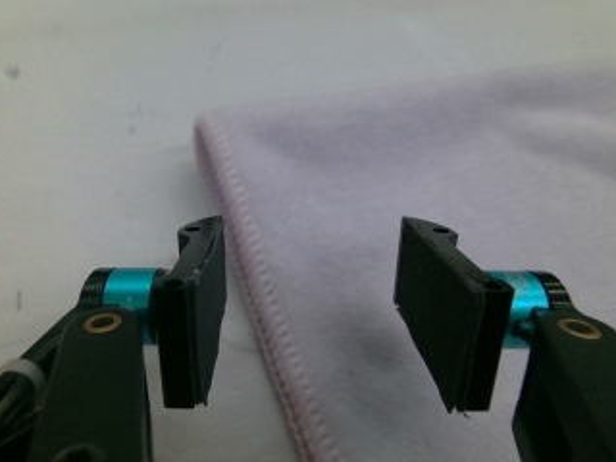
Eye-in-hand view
**Question:** Tell me the depth offset from the surface at [22, 372] to the surface at [459, 243]. In millimetres, please. A rough figure will do. Don't use digits.
**Answer:** Seventy-eight millimetres

**Question:** i need the depth for the surface at [432, 320]
In millimetres, please. A rough figure will do. Don't use digits.
**Answer:** Eighty-five millimetres

**Question:** Guess how far the surface at [455, 293] is from the lens. In millimetres, please. A rough figure will do. Don't use digits.
**Answer:** Seventy-eight millimetres

**Question:** Distance from camera to the surface at [24, 197]: does it exceed 88 millimetres? Return a boolean.
**Answer:** True

